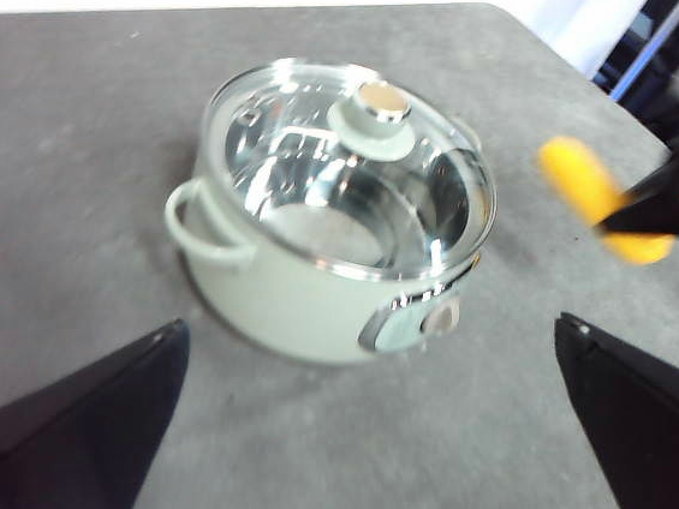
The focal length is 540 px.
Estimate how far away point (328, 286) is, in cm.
36.3
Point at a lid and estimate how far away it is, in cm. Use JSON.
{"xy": [333, 157], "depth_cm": 51.8}
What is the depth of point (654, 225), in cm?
38.8
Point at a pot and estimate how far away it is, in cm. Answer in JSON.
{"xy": [338, 202], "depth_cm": 55.5}
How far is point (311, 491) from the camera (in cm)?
38.9
